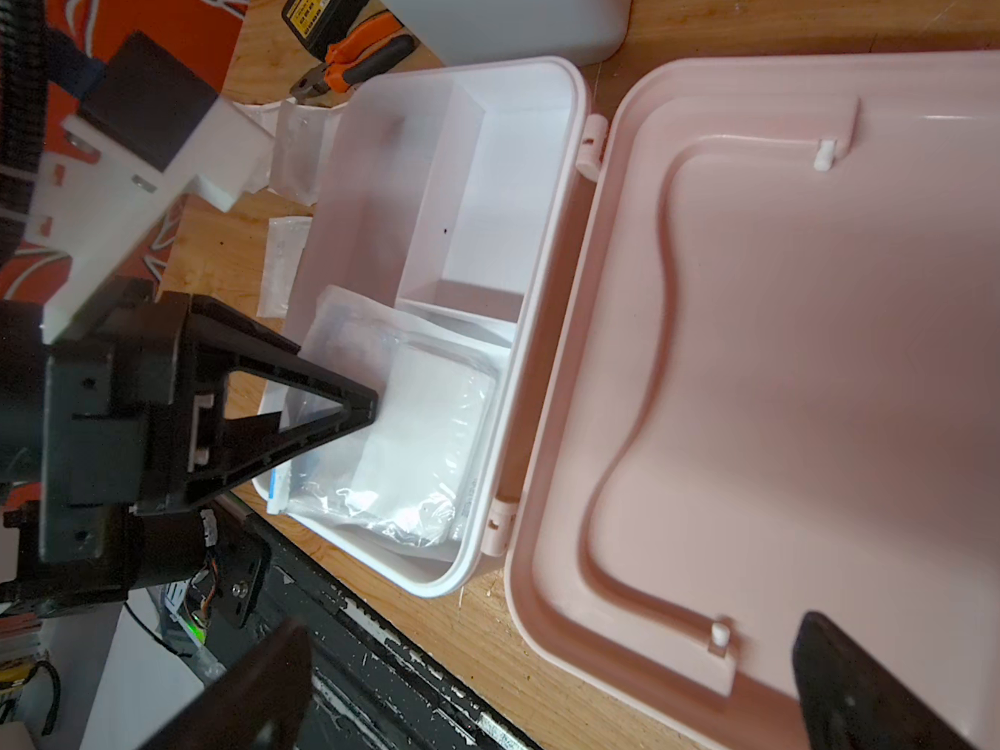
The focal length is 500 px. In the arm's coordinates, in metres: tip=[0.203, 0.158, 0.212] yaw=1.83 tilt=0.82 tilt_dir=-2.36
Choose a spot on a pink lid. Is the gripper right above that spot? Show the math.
Pink lid: at (829, 430)
Going straight down, the gripper lands at: (695, 565)
Gap right in the image ≈ 0.049 m
Gap up in the image ≈ 0.046 m
Image right, in the arm's axes = (cos(yaw), sin(yaw)) = (cos(1.83), sin(1.83)) = (-0.256, 0.967)
Image up, in the arm's axes = (-sin(yaw), cos(yaw)) = (-0.967, -0.256)
Move = gap right · image right + gap up · image up = 0.049 · (-0.256, 0.967) + 0.046 · (-0.967, -0.256) = (-0.057, 0.036) m
New position = tip + move = (0.203, 0.158) + (-0.057, 0.036) = (0.146, 0.194) m
Length of the move = √((-0.057)² + 0.036²) = 0.067 m
Lined up (within 0.02 m)? 0.067 ≥ 0.02, so no
